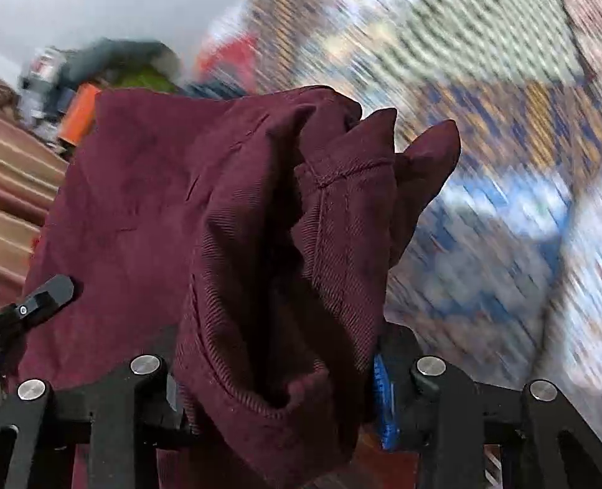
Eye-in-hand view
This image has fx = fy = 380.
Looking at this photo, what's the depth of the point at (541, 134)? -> 11.8in
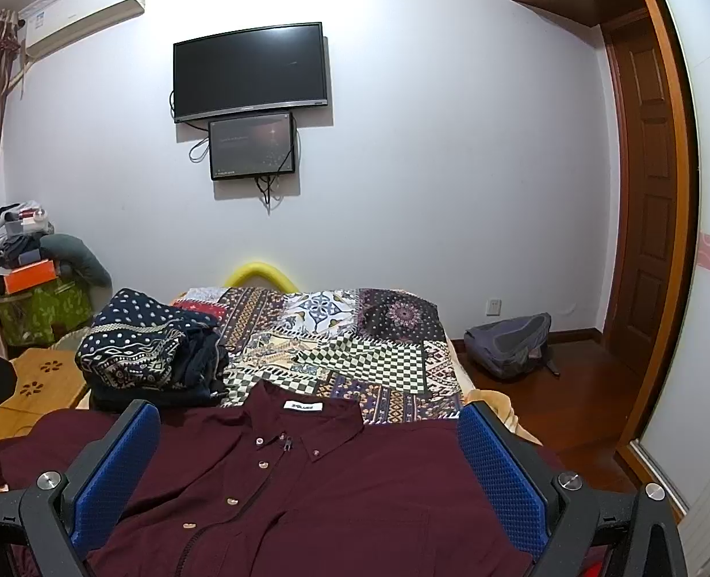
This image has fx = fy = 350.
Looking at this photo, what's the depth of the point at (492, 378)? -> 63.9in
